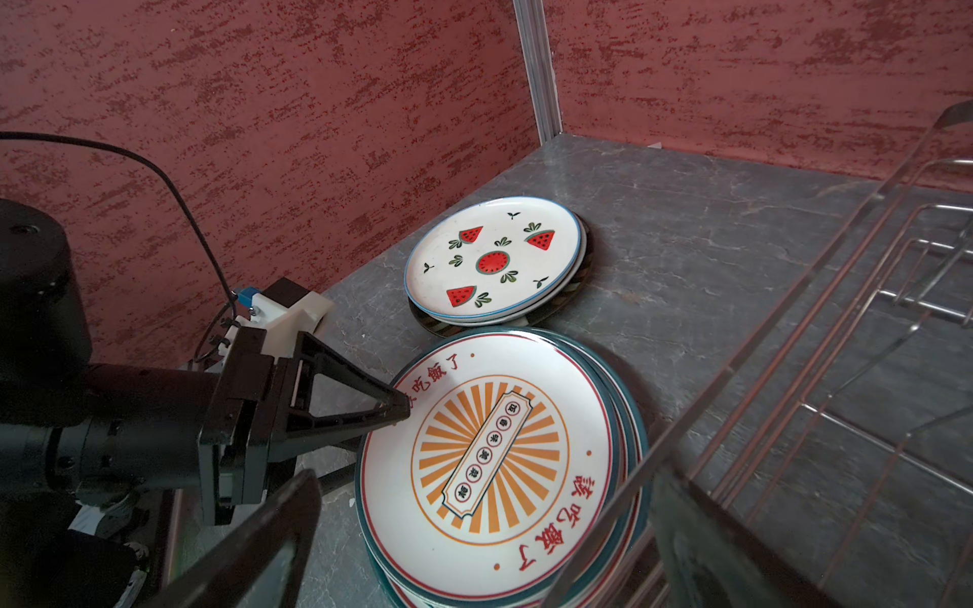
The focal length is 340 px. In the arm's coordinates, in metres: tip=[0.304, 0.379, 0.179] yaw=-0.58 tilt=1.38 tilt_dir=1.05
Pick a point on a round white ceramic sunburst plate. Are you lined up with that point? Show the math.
Round white ceramic sunburst plate: pixel (490, 463)
Going straight down, the gripper lands: below the picture
Gap right in the picture ≈ -0.034 m
Gap up in the picture ≈ 0.075 m
Picture right, in the arm's axes = (cos(yaw), sin(yaw)) = (cos(-0.58), sin(-0.58)) = (0.836, -0.548)
Picture up, in the arm's axes = (-sin(yaw), cos(yaw)) = (0.548, 0.836)
Move = gap right × picture right + gap up × picture up = -0.034 × (0.836, -0.548) + 0.075 × (0.548, 0.836) = (0.013, 0.081) m
New position = tip + move = (0.304, 0.379) + (0.013, 0.081) = (0.317, 0.460) m
Distance to move = √(0.013² + 0.081²) = 0.082 m
Lined up (within 0.02 m)? 0.082 ≥ 0.02, so no
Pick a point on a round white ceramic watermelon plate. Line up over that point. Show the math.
Round white ceramic watermelon plate: pixel (494, 260)
Going straight down, the gripper lands: below the picture
Gap right in the picture ≈ -0.017 m
Gap up in the picture ≈ 0.291 m
Picture right, in the arm's axes = (cos(yaw), sin(yaw)) = (cos(-0.58), sin(-0.58)) = (0.836, -0.548)
Picture up, in the arm's axes = (-sin(yaw), cos(yaw)) = (0.548, 0.836)
Move = gap right × picture right + gap up × picture up = -0.017 × (0.836, -0.548) + 0.291 × (0.548, 0.836) = (0.145, 0.253) m
New position = tip + move = (0.304, 0.379) + (0.145, 0.253) = (0.449, 0.632) m
Distance to move = √(0.145² + 0.253²) = 0.292 m
Lined up already (within 0.02 m)? 0.292 ≥ 0.02, so no
